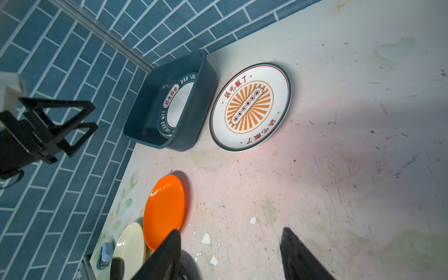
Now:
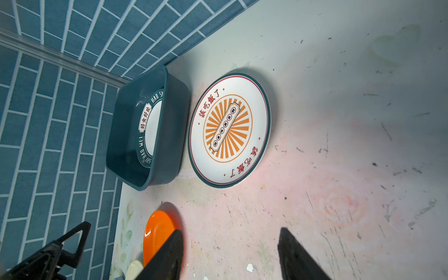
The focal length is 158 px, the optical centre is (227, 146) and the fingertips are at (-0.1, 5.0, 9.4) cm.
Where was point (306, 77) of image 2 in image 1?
[324, 69]
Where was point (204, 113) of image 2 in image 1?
[229, 94]
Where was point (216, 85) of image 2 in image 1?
[245, 72]
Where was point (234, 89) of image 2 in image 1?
[260, 76]
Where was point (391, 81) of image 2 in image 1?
[391, 74]
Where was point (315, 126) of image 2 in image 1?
[326, 105]
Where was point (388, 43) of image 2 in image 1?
[391, 48]
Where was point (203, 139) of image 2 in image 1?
[224, 115]
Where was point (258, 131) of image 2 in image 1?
[277, 107]
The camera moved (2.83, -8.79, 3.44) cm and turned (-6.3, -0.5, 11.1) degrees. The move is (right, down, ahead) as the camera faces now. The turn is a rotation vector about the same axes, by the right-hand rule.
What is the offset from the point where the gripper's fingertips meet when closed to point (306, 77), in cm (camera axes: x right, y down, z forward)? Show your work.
Match in image 1: (324, 69)
Lens distortion: small
With the camera's turn undone = (324, 69) rotated by (6.3, 0.5, -11.1) degrees = (313, 27)
Parallax in y = 27 - 77 = -50 px
Pixels from centre = 27 - 146 = -119 px
Depth = (focal length * move down - pixels from centre * move ahead) / parallax = (158 * (-8.79) - (-119) * 3.44) / (-50) = (-1388.82 - (-409.36)) / (-50) = -979.46 / (-50) = 19.6 cm
Right of the camera: about 9.8 cm
Down from the camera: about -8.1 cm
From the fingertips = (right, down, depth) - fingertips = (9.8, -8.1, 19.6) - (-0.1, 5.0, 9.4) = (9.9, -13.1, 10.2) cm
Between the fingers? no
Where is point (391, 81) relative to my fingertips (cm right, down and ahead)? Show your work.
Match in image 1: (391, 74)
Lens distortion: small
With the camera's turn undone = (391, 74) rotated by (6.3, 0.5, -11.1) degrees = (386, 17)
Parallax in y = 17 - 81 = -64 px
Pixels from centre = 17 - 146 = -129 px
Depth = (focal length * move down - pixels from centre * move ahead) / parallax = (158 * (-8.79) - (-129) * 3.44) / (-64) = (-1388.82 - (-443.76)) / (-64) = -945.06 / (-64) = 14.8 cm
Right of the camera: about 15.4 cm
Down from the camera: about -5.8 cm
From the fingertips = (right, down, depth) - fingertips = (15.4, -5.8, 14.8) - (-0.1, 5.0, 9.4) = (15.5, -10.8, 5.4) cm
Between the fingers? no
